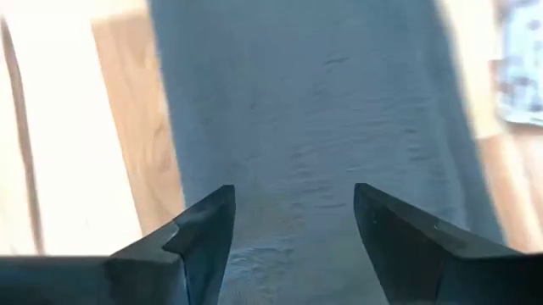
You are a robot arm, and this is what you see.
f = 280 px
### Depth of the spot at <244, 70> from the viewer? Use cm. Leave out the unit.
17.1

### Check if the spot at <529, 235> is closer to camera than the spot at <187, 197>.
no

### Hey, which is nearer the camera, the spot at <76, 207> or the spot at <424, 202>?
spot at <76, 207>

### Give the depth of the spot at <214, 69> relative to the camera. Use cm. Leave out the unit.
16.9

### At what distance from the camera does the spot at <64, 229> appear? Use cm. Leave out the unit.
15.5

